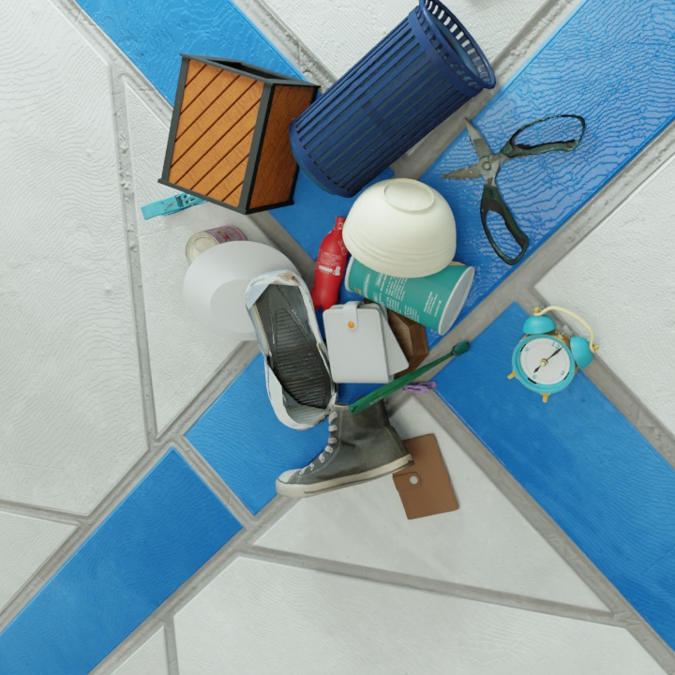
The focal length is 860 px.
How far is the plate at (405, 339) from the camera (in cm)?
123.2
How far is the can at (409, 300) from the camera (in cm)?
115.5
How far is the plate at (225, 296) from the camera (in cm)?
124.5
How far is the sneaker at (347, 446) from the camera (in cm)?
127.3
